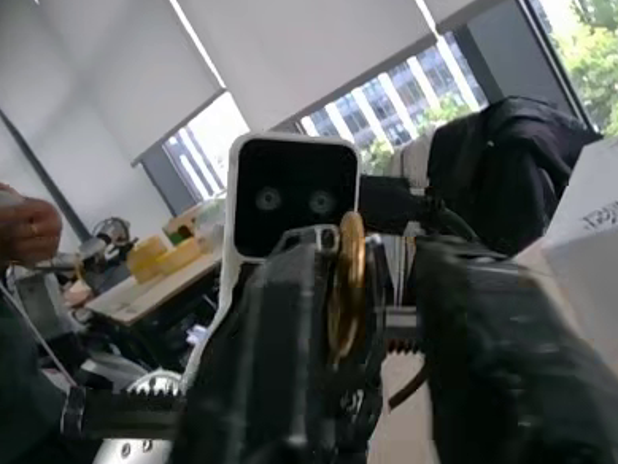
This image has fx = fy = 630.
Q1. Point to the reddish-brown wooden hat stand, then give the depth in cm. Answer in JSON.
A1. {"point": null, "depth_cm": null}

Q2. is the coin closer than 3.9 cm to the camera
Answer in JSON.
A2. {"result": false}

